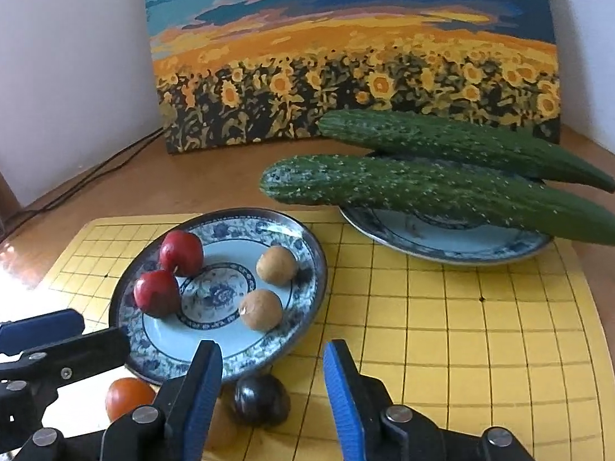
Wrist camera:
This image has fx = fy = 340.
Q: With y pointing up, when moving the mouse from the brown fruit at column 260, row 308 to the sunflower painting, is the vertical offset negative or positive?
A: positive
Q: Treating the picture as a map oriented with north at the top, which is further south: the dark round fruit at column 260, row 396 or the sunflower painting?
A: the dark round fruit
Q: Trimming the picture strip by strip from its bottom, does the dark round fruit at column 260, row 396 survive longer than the brown fruit at column 260, row 308?
A: no
